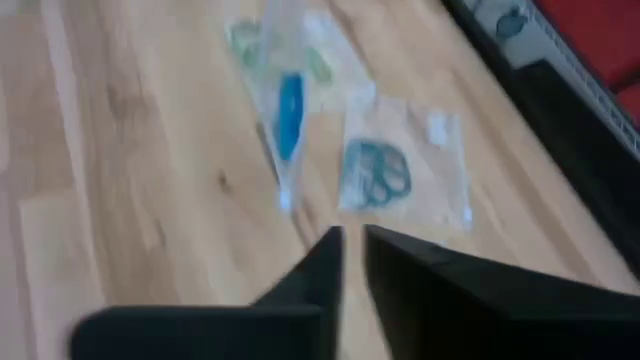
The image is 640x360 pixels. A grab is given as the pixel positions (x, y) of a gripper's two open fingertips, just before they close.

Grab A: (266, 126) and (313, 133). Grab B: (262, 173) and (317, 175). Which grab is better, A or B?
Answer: A

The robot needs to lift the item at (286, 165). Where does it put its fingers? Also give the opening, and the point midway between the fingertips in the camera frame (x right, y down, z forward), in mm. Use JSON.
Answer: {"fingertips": [[267, 125], [312, 127]], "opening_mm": 46, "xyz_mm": [-32, -56, 329]}

